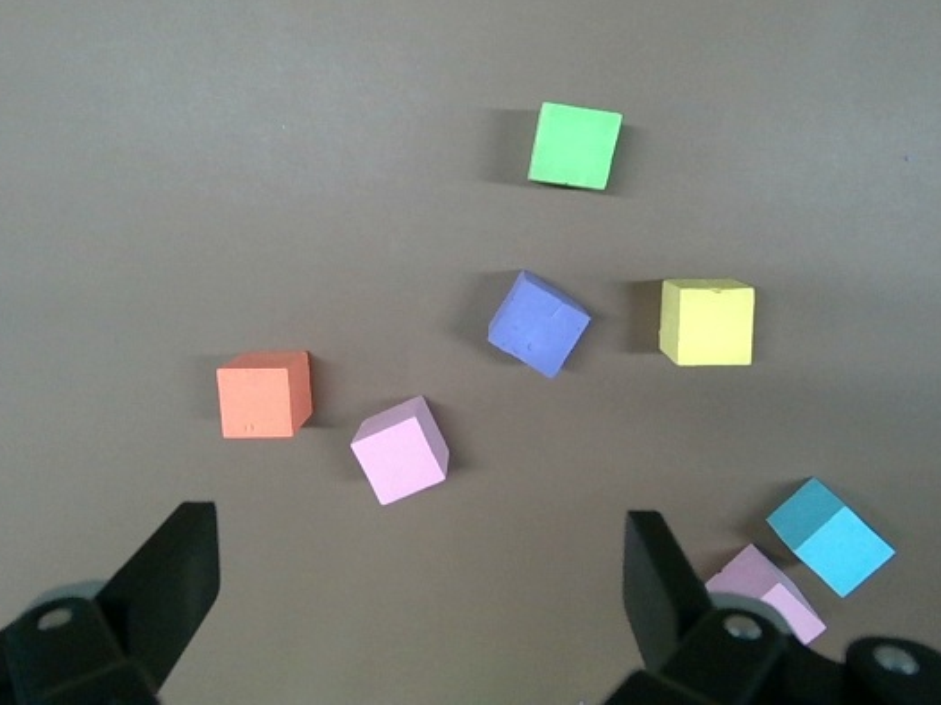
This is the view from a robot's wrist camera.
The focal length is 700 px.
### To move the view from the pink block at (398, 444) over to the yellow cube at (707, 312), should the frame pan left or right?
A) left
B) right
B) right

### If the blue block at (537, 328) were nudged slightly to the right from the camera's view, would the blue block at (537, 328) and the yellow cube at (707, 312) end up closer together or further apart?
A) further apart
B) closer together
B) closer together

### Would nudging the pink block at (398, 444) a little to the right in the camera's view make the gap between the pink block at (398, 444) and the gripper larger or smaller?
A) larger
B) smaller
B) smaller

